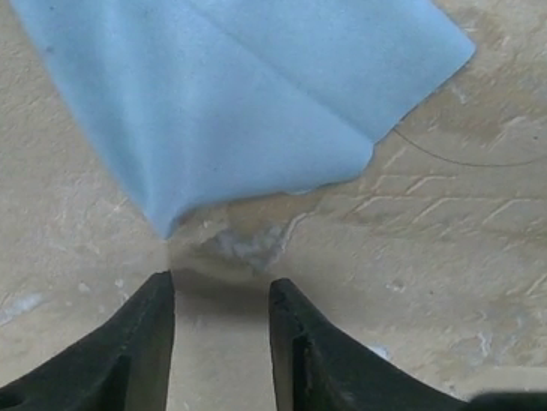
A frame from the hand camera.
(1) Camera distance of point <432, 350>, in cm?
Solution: About 16.2 cm from the camera.
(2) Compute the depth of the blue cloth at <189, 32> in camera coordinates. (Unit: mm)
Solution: Looks like 125 mm.
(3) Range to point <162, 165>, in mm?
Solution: I'd estimate 134 mm.
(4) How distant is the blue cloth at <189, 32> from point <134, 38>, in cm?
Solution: Around 1.2 cm, point to point.
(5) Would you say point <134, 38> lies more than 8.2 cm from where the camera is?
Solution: yes
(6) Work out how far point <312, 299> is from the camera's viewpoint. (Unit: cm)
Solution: Roughly 15.6 cm.
